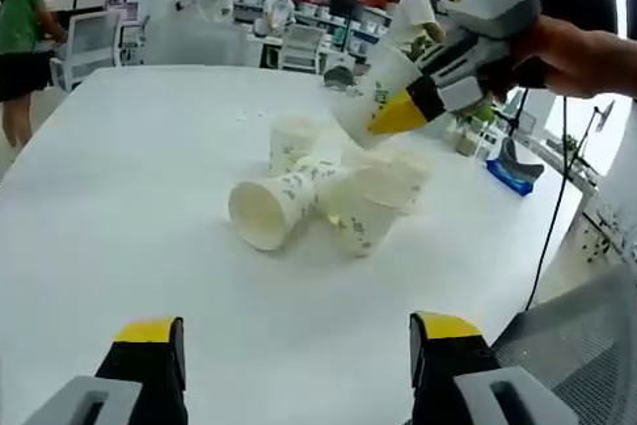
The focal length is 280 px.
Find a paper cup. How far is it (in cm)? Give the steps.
Location: (266, 209)
Opposite edges: (268, 178), (279, 246)
Size in pixels = √((279 - 268)² + (246 - 178)²) = 69 px
Actual size ≈ 6.9 cm
Distance = focal length × actual size / size in pixels = 280 × 6.9 / 69 = 28.0 cm
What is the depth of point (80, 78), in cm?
130.1
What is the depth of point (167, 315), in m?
0.201
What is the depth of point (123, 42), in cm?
213.4
